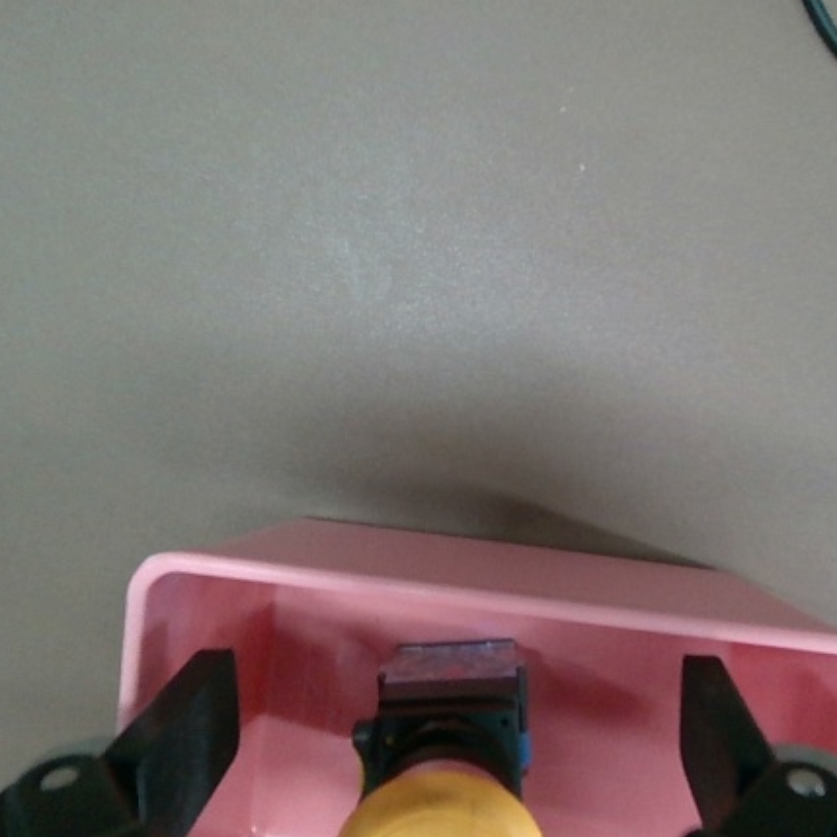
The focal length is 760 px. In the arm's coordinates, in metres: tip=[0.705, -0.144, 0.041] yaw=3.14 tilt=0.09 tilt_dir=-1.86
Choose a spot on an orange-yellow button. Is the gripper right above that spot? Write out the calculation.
Orange-yellow button: pixel (438, 816)
Where the gripper would land: (471, 610)
Error right in the picture ≈ -0.004 m
Error up in the picture ≈ -0.010 m
Picture right, in the arm's axes = (cos(yaw), sin(yaw)) = (cos(3.14), sin(3.14)) = (-1.000, 0.002)
Picture up, in the arm's axes = (-sin(yaw), cos(yaw)) = (-0.002, -1.000)
Move = error right · picture right + error up · picture up = -0.004 · (-1.000, 0.002) + (-0.010) · (-0.002, -1.000) = (0.004, 0.010) m
Goal = tip + move = (0.705, -0.144) + (0.004, 0.010) = (0.709, -0.134) m
Distance to move = √(0.004² + 0.010²) = 0.011 m
Lined up (within 0.02 m)? 0.011 < 0.02, so yes
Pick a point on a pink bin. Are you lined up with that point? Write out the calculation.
Pink bin: pixel (531, 601)
Where the gripper would land: (471, 610)
Error right in the picture ≈ 0.014 m
Error up in the picture ≈ 0.022 m
Picture right, in the arm's axes = (cos(yaw), sin(yaw)) = (cos(3.14), sin(3.14)) = (-1.000, 0.002)
Picture up, in the arm's axes = (-sin(yaw), cos(yaw)) = (-0.002, -1.000)
Move = error right · picture right + error up · picture up = 0.014 · (-1.000, 0.002) + 0.022 · (-0.002, -1.000) = (-0.014, -0.022) m
Goal = tip + move = (0.705, -0.144) + (-0.014, -0.022) = (0.691, -0.166) m
Distance to move = √((-0.014)² + (-0.022)²) = 0.026 m
Lined up (within 0.02 m)? 0.026 ≥ 0.02, so no
